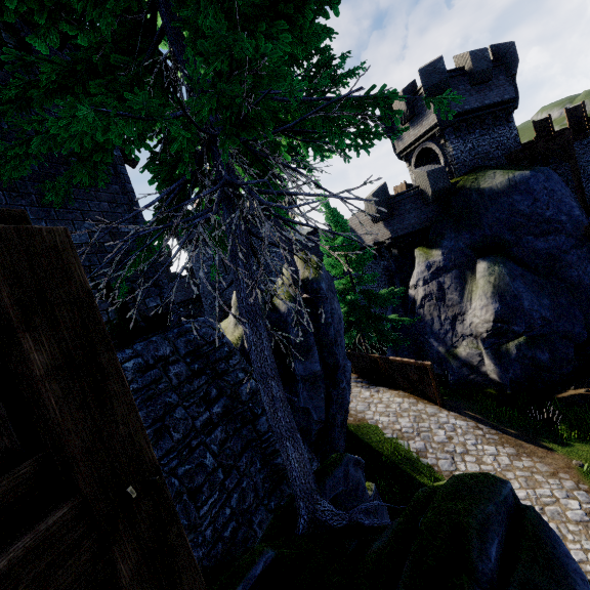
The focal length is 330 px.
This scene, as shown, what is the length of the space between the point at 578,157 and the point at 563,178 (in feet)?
4.77

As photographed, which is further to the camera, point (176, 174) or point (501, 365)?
point (501, 365)

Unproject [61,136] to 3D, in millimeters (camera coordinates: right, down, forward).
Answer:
(-2666, -1800, 3723)

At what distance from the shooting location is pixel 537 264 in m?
16.8

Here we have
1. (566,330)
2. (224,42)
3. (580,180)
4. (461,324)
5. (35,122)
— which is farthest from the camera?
(580,180)

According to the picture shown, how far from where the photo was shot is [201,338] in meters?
6.62

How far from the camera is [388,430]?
12.7 metres

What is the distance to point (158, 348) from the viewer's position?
19.0 ft

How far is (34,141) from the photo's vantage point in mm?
3587

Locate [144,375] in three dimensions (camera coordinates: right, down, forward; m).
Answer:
(-2.42, 1.30, 5.22)

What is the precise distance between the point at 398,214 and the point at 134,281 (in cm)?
1871

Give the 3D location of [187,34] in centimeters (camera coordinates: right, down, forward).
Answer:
(-152, -368, 467)

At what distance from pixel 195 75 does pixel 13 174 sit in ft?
7.97

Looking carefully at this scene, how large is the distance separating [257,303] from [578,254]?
19361mm

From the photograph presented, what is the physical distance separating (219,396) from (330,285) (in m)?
4.08

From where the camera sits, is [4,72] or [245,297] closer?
[245,297]

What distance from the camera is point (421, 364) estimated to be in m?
13.9

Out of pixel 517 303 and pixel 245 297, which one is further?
pixel 517 303

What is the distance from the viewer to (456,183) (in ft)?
66.9

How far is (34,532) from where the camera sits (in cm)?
103

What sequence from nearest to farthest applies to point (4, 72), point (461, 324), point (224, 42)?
point (224, 42) < point (4, 72) < point (461, 324)

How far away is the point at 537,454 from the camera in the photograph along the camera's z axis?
422 inches

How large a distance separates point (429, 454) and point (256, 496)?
25.6 ft
